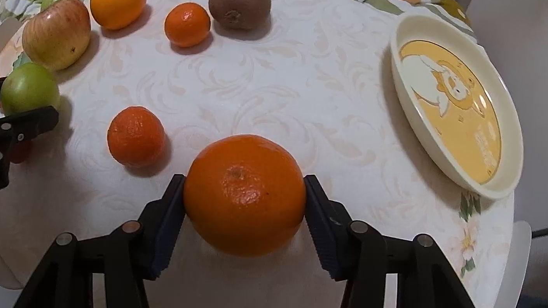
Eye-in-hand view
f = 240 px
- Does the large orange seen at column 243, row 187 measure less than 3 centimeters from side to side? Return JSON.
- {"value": false}
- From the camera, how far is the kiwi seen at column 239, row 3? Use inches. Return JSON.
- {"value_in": 6.6}
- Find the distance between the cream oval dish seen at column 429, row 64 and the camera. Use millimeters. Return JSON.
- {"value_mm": 184}
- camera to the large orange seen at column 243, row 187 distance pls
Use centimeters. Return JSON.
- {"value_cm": 8.9}
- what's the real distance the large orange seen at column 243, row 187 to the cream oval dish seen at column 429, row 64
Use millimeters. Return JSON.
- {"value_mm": 227}
